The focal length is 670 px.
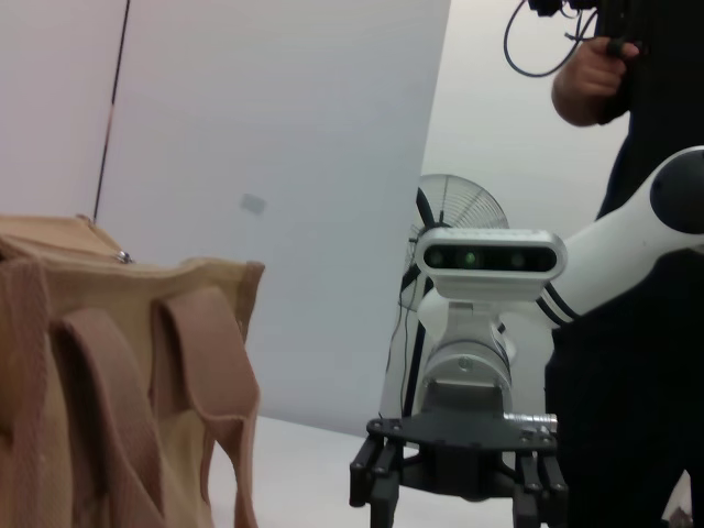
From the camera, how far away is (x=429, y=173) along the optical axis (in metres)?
2.203

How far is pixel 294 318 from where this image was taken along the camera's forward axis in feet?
2.761

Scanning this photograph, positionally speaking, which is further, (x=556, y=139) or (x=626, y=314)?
(x=556, y=139)

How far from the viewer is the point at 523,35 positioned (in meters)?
2.174

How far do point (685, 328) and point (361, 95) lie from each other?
466 mm

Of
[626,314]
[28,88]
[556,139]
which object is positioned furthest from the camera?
[556,139]

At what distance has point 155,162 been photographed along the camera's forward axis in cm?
85.5

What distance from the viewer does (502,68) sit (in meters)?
2.177

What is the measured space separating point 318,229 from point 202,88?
23.0 centimetres

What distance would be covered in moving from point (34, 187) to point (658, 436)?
2.511 ft

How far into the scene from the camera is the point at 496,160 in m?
2.186

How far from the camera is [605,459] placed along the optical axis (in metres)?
0.824

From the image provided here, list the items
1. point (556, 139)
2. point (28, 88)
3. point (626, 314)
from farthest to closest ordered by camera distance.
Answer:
point (556, 139)
point (626, 314)
point (28, 88)

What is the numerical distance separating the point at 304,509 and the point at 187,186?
0.441 metres

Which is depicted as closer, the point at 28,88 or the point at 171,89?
the point at 28,88

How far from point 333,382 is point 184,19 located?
494 millimetres

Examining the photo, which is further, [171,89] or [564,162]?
[564,162]

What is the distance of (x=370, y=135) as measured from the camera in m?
0.833

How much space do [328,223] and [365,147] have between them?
4.14 inches

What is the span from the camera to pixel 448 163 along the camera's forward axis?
2.200m

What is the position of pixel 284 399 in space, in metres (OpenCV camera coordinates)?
(-0.076, 0.168, 0.843)

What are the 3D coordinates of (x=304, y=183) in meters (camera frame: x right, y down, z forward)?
(-0.051, -0.105, 0.839)

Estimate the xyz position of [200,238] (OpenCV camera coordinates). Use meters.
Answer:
(-0.182, -0.037, 0.850)
